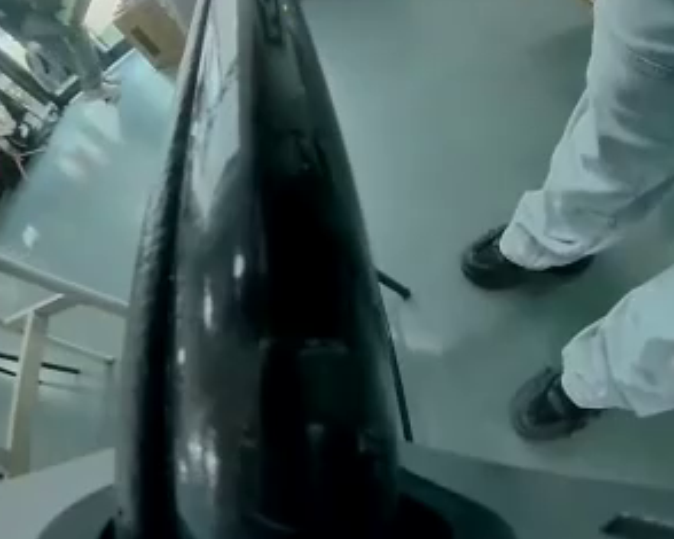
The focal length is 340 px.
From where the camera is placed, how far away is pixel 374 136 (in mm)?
1170

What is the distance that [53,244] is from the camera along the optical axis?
175.4 centimetres

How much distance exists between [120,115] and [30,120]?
5.689 ft

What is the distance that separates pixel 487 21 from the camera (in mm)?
1214

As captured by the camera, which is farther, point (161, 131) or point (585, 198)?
point (161, 131)

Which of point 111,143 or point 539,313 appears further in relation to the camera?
point 111,143

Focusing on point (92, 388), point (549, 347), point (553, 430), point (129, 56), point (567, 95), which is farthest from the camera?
point (129, 56)

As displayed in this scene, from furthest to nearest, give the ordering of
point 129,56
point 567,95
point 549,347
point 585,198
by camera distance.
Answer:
1. point 129,56
2. point 567,95
3. point 549,347
4. point 585,198

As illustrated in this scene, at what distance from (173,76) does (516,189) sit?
2279 millimetres

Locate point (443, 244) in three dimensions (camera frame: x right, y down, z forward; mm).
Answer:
(287, -66, 934)

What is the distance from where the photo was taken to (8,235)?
2.205 m

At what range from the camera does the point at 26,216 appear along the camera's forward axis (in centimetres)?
216.1

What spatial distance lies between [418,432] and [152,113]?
2284mm

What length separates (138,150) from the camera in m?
1.793

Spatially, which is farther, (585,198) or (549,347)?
(549,347)

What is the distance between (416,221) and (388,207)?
0.098m

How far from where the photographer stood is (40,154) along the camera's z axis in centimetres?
266.2

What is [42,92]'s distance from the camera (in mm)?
2612

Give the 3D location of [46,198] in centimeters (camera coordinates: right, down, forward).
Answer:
(-226.7, -56.9, 210.0)

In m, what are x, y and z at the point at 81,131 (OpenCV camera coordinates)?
(-2.187, -1.226, 2.360)

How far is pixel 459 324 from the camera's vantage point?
0.837m

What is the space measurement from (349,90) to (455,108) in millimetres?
442

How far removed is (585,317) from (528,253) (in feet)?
0.757
